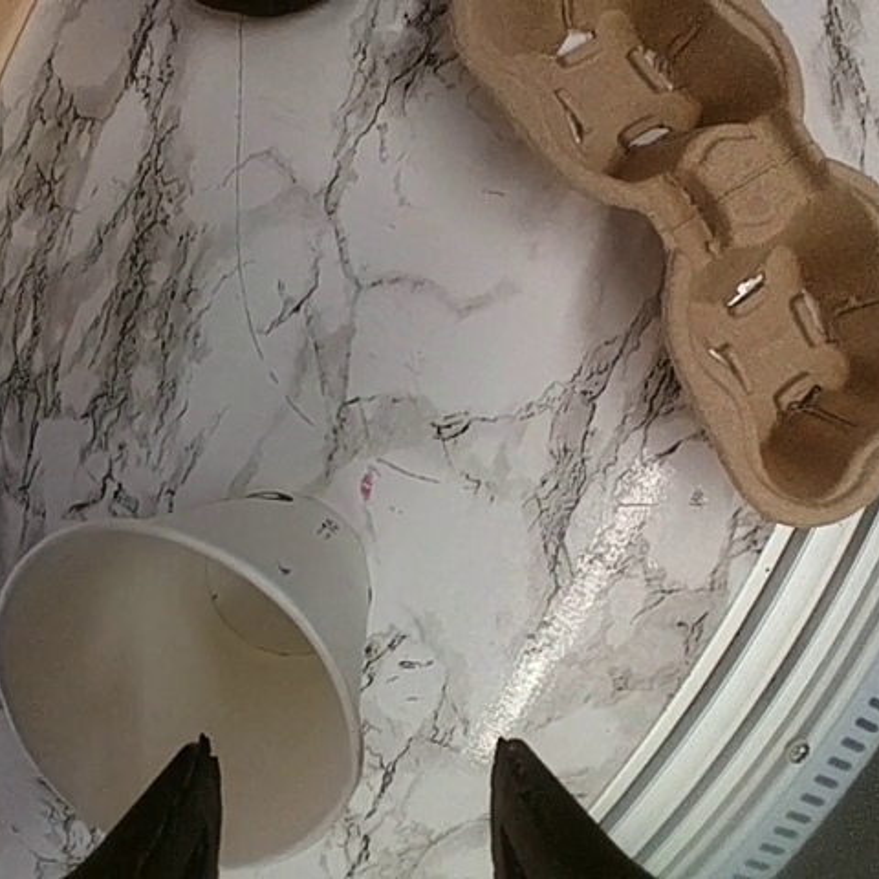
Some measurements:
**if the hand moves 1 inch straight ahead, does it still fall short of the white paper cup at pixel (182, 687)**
yep

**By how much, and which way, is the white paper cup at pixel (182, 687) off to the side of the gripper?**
2.1 inches to the left

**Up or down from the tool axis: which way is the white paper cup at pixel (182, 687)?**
down

